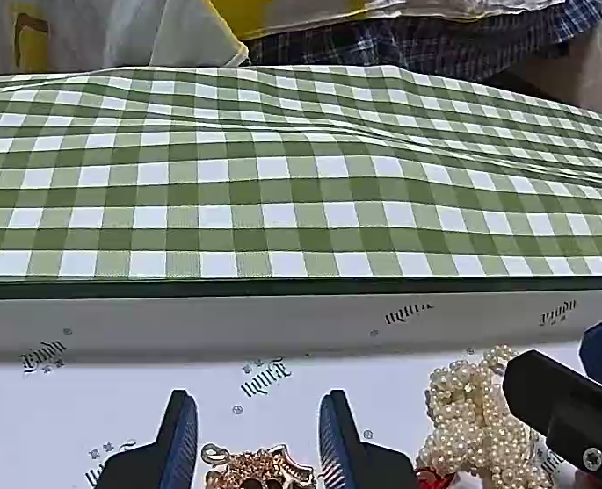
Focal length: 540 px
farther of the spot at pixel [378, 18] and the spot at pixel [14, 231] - the spot at pixel [378, 18]
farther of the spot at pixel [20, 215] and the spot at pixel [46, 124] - the spot at pixel [46, 124]
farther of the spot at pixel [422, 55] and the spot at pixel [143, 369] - the spot at pixel [422, 55]
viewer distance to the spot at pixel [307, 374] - 18 centimetres
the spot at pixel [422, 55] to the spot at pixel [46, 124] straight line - 54 centimetres
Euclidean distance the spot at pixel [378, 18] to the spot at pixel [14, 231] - 44 centimetres
